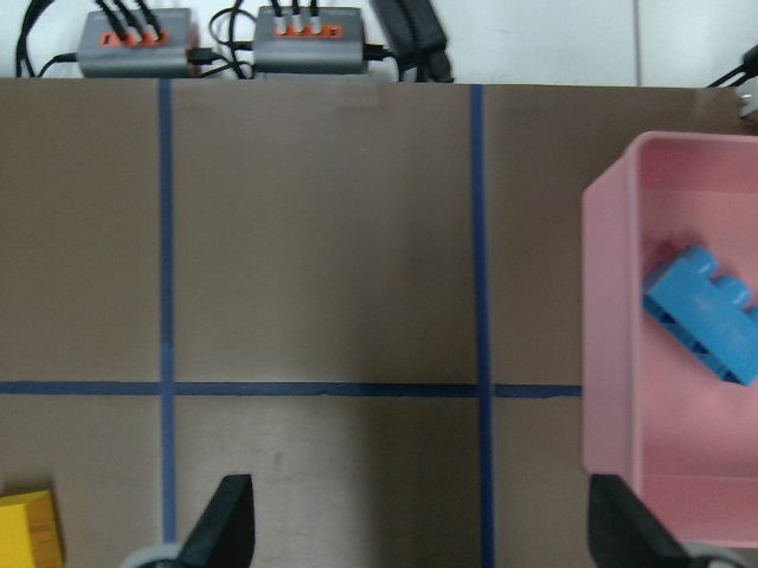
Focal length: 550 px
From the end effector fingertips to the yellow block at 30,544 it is 14.7 inches.
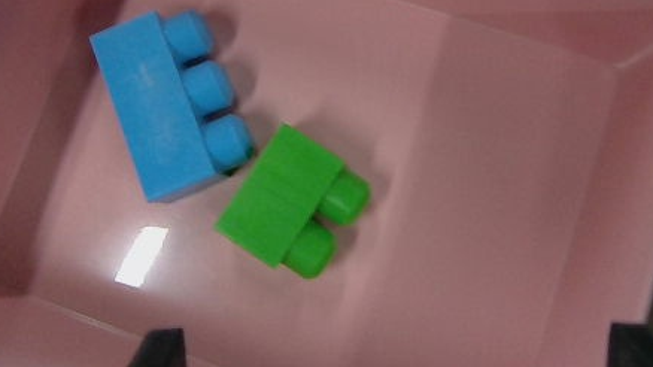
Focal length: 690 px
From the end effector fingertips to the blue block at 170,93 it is 9.0 inches.
